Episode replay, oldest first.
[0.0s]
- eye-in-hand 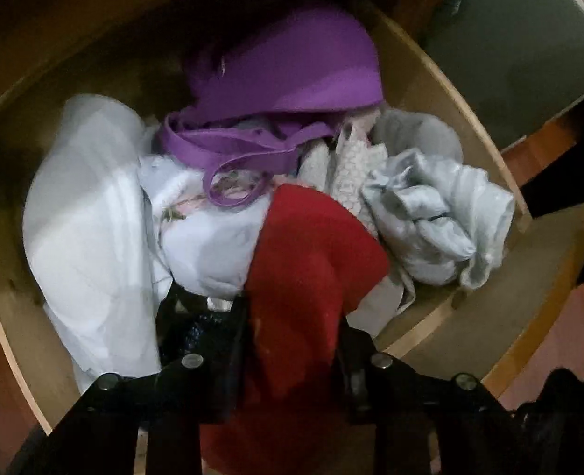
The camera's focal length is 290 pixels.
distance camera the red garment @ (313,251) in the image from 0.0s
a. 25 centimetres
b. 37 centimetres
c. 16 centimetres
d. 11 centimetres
d.
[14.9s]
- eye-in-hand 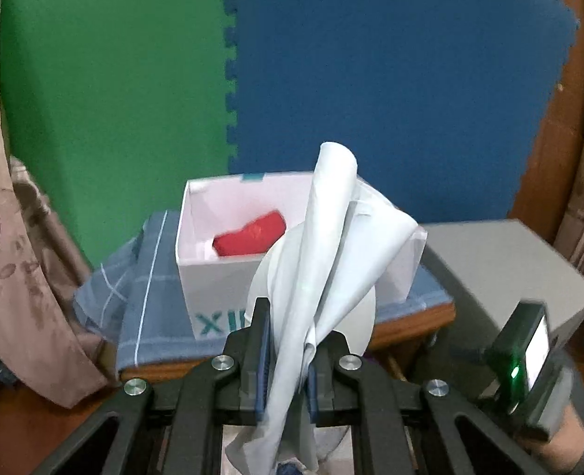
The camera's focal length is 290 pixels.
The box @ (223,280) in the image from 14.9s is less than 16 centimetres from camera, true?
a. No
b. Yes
a.
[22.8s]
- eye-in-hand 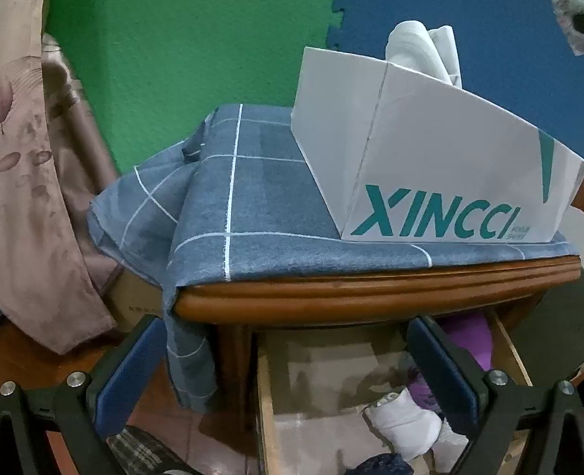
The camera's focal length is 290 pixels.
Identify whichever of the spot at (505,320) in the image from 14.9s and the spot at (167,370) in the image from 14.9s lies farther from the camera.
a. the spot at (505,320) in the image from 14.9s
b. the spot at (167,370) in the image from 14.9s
a.
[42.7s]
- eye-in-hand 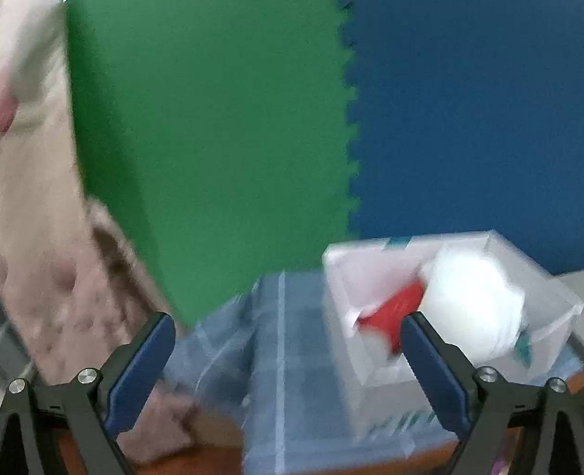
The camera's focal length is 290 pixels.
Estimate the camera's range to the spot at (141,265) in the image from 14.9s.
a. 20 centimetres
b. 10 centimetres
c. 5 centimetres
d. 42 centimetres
d.
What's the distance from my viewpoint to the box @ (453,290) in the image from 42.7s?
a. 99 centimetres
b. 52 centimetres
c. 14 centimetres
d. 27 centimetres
d.
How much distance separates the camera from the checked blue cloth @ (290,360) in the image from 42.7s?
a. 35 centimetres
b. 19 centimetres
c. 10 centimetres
a.
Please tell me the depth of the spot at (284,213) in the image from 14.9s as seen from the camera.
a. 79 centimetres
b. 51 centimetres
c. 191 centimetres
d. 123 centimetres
b.
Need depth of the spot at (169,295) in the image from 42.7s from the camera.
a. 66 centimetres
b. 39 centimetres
a.
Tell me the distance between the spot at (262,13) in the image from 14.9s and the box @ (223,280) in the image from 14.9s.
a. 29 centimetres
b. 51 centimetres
b.
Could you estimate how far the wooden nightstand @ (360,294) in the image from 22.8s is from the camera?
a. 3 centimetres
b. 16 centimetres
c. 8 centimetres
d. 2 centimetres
b.
